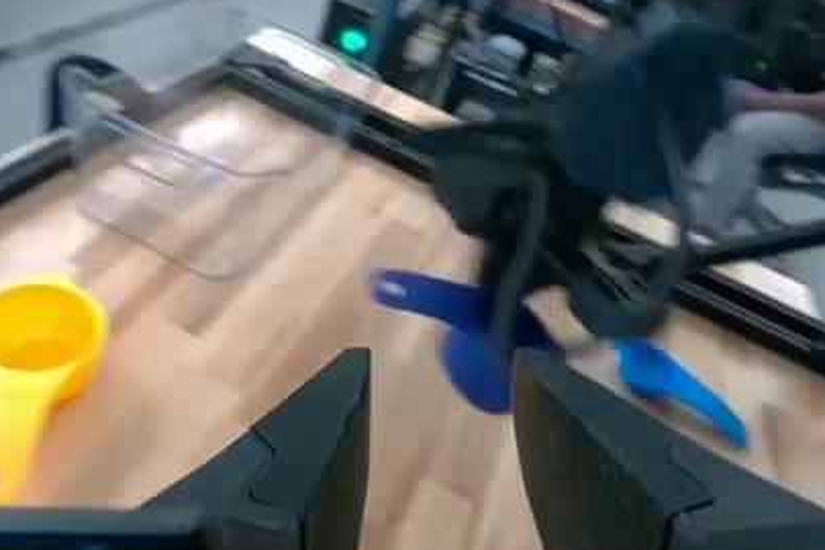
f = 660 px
The side-to-side move that centers the gripper on the yellow cup seen at <39, 328> is 22 cm left.
In the gripper's forward direction, the gap from the tips to the yellow cup seen at <39, 328> measures 27 cm.
